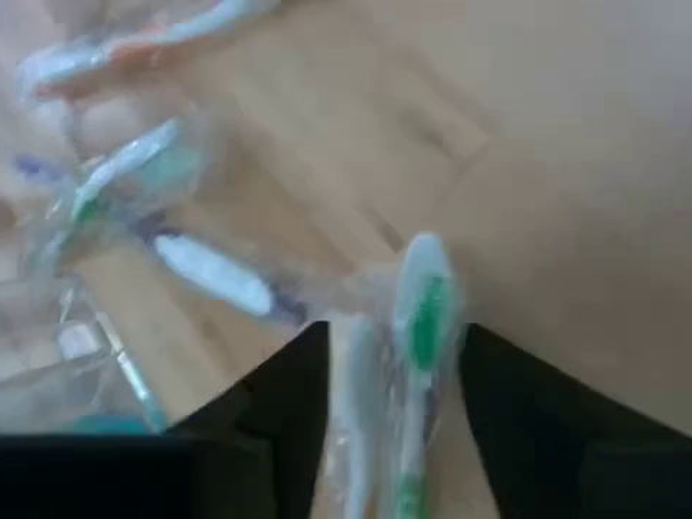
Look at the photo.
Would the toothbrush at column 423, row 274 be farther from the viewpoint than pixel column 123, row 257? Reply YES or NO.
NO

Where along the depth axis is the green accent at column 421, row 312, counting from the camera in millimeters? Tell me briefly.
108 millimeters, roughly.

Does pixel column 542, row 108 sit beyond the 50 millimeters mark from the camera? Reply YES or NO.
YES

